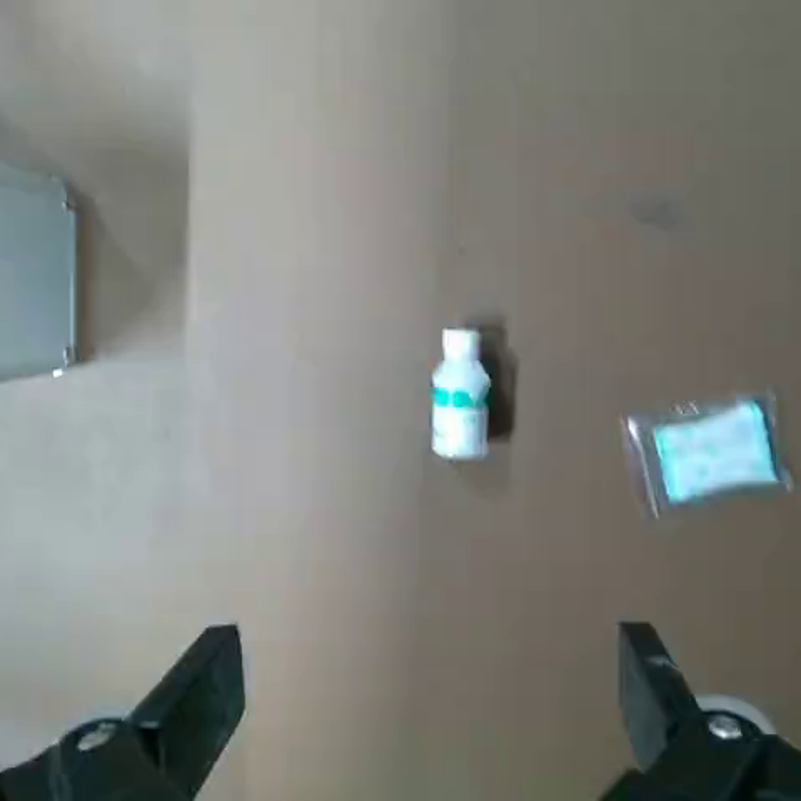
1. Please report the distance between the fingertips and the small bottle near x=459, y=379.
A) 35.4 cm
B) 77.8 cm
A) 35.4 cm
